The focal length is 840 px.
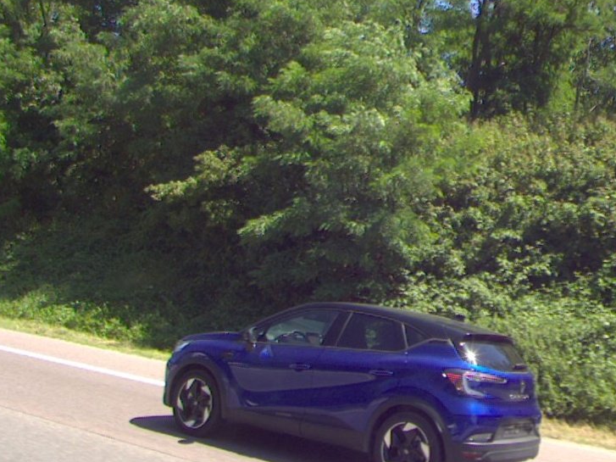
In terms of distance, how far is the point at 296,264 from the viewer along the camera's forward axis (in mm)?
21481

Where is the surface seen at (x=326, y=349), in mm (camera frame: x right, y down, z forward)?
(193, 1099, 8051)

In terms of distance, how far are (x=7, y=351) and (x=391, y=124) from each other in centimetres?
950

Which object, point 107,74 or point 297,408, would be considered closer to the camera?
point 297,408

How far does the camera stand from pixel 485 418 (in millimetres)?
6717

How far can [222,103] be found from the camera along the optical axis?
93.6ft

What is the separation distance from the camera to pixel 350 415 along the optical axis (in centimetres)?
755

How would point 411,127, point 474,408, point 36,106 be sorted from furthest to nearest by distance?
point 36,106 → point 411,127 → point 474,408

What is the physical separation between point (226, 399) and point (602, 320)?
9792mm

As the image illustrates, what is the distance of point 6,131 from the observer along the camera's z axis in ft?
106

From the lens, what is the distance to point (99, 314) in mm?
23418

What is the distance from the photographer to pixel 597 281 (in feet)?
60.5

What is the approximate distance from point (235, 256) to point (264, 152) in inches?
116

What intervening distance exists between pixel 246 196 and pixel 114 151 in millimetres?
7145

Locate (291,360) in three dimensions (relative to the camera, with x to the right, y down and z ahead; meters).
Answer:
(-0.15, 1.22, 8.20)

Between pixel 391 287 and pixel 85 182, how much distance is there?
1542cm

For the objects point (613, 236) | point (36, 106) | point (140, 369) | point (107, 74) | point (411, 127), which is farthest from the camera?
point (36, 106)

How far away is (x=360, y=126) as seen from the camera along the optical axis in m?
19.1

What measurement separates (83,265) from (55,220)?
199 inches

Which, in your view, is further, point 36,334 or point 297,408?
point 36,334

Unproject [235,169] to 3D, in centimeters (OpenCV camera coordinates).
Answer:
(-187, -154, 2320)

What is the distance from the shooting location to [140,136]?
31.5 m

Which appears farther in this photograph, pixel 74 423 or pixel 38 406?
pixel 38 406
